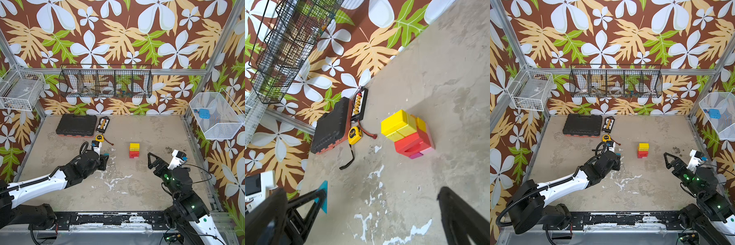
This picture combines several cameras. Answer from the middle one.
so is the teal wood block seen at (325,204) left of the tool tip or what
Yes
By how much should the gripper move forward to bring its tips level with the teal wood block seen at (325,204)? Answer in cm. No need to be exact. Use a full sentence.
Along the gripper's pointing direction, the teal wood block seen at (325,204) lies ahead of the fingertips by 14 centimeters.
